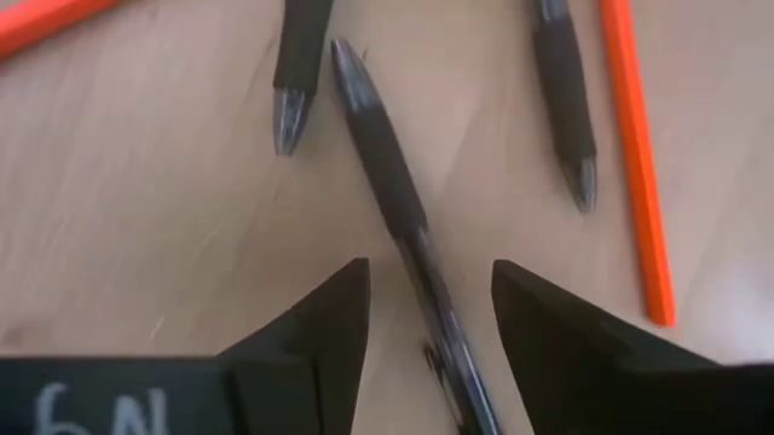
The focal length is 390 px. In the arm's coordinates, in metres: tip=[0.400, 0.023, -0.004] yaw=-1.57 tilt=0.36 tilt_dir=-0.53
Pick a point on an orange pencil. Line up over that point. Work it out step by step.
Orange pencil: at (665, 302)
Spot straight below the gripper: (424, 282)
Offset right in the picture ≈ 0.079 m
Offset up in the picture ≈ -0.009 m
Picture right, in the arm's axes = (cos(yaw), sin(yaw)) = (cos(-1.57), sin(-1.57)) = (0.001, -1.000)
Picture up, in the arm's axes = (-sin(yaw), cos(yaw)) = (1.000, 0.001)
Move = offset right × picture right + offset up × picture up = 0.079 × (0.001, -1.000) + (-0.009) × (1.000, 0.001) = (-0.009, -0.079) m
New position = tip + move = (0.400, 0.023) + (-0.009, -0.079) = (0.391, -0.056) m
Distance to move = √((-0.009)² + (-0.079)²) = 0.080 m
Already lined up (within 0.02 m)? 0.080 ≥ 0.02, so no
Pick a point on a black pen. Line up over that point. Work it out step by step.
Black pen: at (558, 52)
Spot straight below the gripper: (424, 282)
Offset right in the picture ≈ 0.036 m
Offset up in the picture ≈ 0.063 m
Picture right, in the arm's axes = (cos(yaw), sin(yaw)) = (cos(-1.57), sin(-1.57)) = (0.001, -1.000)
Picture up, in the arm's axes = (-sin(yaw), cos(yaw)) = (1.000, 0.001)
Move = offset right × picture right + offset up × picture up = 0.036 × (0.001, -1.000) + 0.063 × (1.000, 0.001) = (0.063, -0.036) m
New position = tip + move = (0.400, 0.023) + (0.063, -0.036) = (0.463, -0.013) m
Distance to move = √(0.063² + (-0.036)²) = 0.073 m
Already lined up (within 0.02 m)? 0.073 ≥ 0.02, so no
